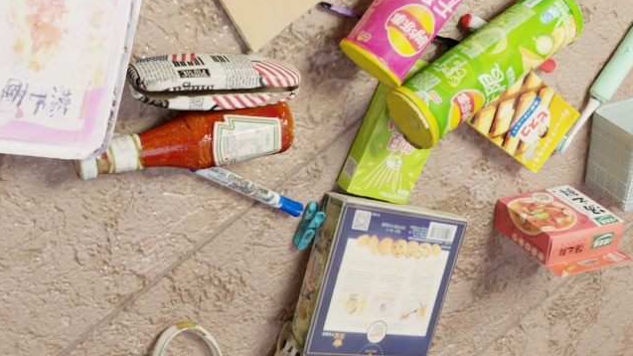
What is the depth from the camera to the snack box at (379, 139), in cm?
97.9
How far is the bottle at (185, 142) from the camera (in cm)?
85.1
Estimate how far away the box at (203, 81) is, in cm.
83.6
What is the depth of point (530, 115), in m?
1.03
